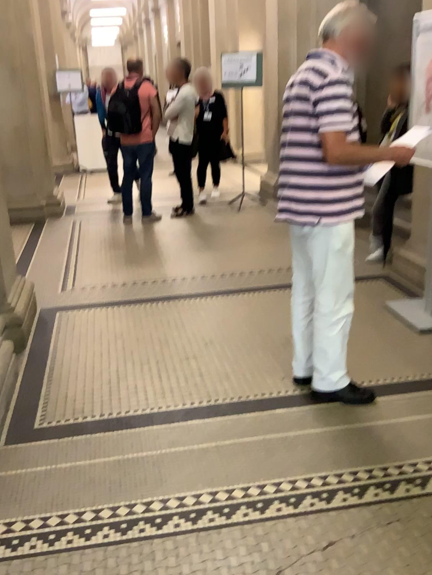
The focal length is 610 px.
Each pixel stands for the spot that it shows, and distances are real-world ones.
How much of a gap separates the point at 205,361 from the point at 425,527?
1569 mm

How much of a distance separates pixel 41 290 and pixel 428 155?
290 centimetres

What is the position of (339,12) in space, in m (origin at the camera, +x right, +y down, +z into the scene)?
(0.54, -1.21, 2.66)

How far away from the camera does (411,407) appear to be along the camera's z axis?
287cm

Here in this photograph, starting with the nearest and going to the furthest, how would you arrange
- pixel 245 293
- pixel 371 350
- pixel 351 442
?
1. pixel 351 442
2. pixel 371 350
3. pixel 245 293

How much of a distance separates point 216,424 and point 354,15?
75.5 inches

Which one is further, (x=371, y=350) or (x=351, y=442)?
(x=371, y=350)

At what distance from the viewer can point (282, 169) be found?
8.81 ft

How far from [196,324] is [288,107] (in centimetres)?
171

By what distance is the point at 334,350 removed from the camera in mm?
2873

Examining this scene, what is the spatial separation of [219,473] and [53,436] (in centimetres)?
82

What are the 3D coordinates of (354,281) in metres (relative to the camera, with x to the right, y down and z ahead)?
(1.02, -0.04, 4.51)

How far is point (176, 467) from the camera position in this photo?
2498mm

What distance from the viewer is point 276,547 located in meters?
2.06

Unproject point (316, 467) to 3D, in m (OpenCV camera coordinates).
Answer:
(0.40, 0.72, 2.46)

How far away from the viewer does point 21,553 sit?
2078 mm

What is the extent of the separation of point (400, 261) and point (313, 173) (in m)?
2.20

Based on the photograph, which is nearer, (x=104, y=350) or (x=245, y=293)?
(x=104, y=350)

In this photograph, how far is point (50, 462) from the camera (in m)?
2.57

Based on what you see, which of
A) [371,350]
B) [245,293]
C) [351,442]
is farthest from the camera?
[245,293]

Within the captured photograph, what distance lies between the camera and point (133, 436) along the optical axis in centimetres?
274

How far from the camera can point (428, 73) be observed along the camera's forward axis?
3421 mm
